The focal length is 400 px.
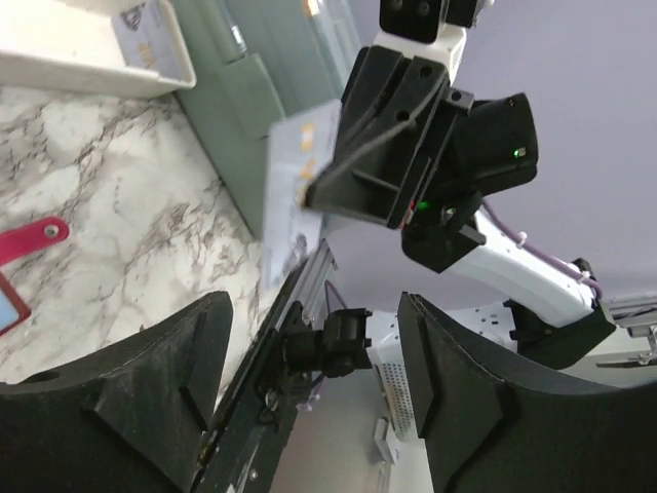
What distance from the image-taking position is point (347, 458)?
2.556ft

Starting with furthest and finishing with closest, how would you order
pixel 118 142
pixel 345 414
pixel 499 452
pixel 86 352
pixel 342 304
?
1. pixel 342 304
2. pixel 345 414
3. pixel 118 142
4. pixel 86 352
5. pixel 499 452

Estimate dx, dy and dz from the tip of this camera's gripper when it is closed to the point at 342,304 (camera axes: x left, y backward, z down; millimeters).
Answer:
(-30, -760, 100)

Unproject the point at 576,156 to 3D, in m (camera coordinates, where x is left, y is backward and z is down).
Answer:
(-0.407, -0.663, -0.158)

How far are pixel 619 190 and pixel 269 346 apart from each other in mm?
631

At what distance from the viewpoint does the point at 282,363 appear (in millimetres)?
610

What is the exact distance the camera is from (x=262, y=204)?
575 millimetres

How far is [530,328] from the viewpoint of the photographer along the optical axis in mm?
498

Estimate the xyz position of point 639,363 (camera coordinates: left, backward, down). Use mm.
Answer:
(-561, -727, 204)

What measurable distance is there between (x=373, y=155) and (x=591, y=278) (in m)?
0.400

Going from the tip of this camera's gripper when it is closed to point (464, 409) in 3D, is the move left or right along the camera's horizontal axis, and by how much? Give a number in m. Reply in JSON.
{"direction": "right", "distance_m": 0.032}

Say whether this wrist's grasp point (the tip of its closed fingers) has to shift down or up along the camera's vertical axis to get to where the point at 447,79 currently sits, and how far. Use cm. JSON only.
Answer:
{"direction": "up", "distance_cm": 12.1}

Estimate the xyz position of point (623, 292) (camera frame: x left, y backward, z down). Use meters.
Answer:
(-0.548, -0.748, 0.076)

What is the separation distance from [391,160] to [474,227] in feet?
0.569

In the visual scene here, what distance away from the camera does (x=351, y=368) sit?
0.560m

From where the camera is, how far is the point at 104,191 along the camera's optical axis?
388 millimetres

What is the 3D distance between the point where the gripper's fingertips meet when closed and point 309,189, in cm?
6.1

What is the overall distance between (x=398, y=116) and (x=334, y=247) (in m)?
0.659

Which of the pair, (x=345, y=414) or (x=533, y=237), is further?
(x=345, y=414)

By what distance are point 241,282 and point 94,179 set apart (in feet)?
0.798

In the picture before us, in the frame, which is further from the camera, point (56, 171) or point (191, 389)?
point (56, 171)

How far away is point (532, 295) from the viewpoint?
17.03 inches

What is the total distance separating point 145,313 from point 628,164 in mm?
745

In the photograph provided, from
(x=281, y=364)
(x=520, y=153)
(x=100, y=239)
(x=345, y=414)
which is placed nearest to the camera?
(x=520, y=153)

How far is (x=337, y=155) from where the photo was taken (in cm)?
20.2

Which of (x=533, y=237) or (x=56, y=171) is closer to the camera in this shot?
(x=56, y=171)

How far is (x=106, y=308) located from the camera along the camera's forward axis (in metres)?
0.365
